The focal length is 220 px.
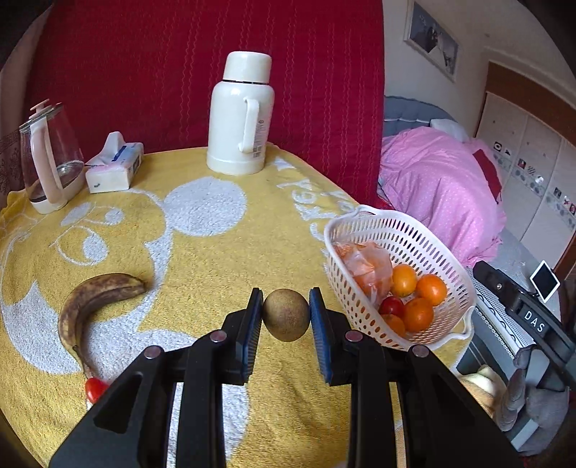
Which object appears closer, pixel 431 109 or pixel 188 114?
pixel 188 114

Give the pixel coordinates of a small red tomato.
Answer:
[94,389]

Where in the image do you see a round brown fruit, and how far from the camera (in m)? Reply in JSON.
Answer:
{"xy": [286, 314], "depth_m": 0.111}

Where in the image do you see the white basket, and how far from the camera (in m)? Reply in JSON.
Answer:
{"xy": [374, 221], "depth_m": 0.257}

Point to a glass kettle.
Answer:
[49, 158]

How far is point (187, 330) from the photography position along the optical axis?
0.576 feet

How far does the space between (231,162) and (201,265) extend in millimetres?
236

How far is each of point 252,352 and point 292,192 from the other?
0.34m

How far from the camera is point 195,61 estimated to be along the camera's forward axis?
557mm

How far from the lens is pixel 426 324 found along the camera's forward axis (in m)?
0.19

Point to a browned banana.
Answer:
(90,296)

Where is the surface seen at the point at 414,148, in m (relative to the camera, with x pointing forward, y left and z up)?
(1.160, -0.825, 0.573)

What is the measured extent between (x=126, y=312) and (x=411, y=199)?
124.0cm

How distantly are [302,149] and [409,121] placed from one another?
3.583 feet

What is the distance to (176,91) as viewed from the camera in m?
0.58

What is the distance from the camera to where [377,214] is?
0.831ft

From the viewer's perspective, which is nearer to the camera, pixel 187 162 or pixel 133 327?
pixel 133 327

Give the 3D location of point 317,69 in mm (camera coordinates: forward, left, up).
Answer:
(754, -140, 734)

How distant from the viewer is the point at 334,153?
3.143ft

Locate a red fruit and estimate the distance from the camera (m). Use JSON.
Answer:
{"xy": [391, 306], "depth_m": 0.207}

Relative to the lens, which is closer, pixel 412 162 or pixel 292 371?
pixel 292 371

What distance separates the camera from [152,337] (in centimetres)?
16.0

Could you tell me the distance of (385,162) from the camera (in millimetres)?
1231
